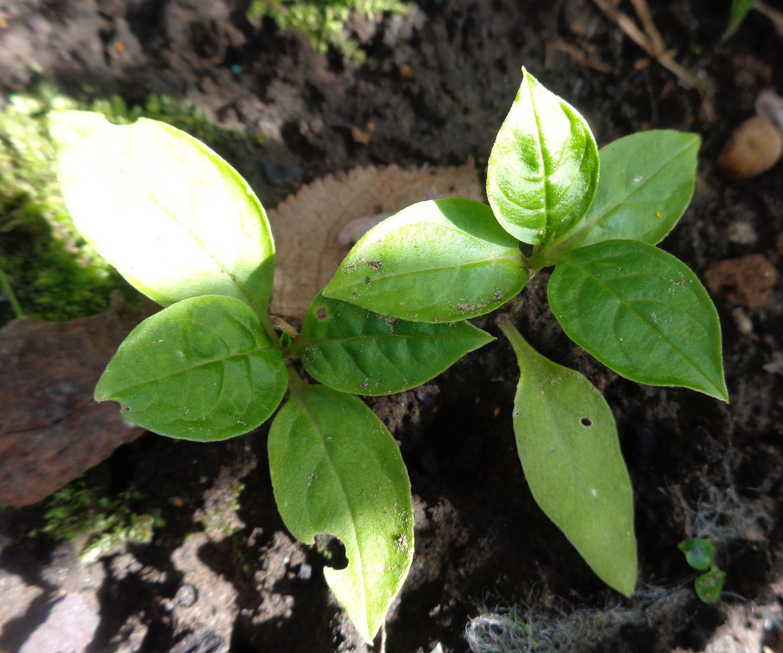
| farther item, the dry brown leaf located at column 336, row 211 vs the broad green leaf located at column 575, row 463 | The dry brown leaf |
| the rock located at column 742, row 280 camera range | 13.4 centimetres |
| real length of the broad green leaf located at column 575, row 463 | 4.9 centimetres |
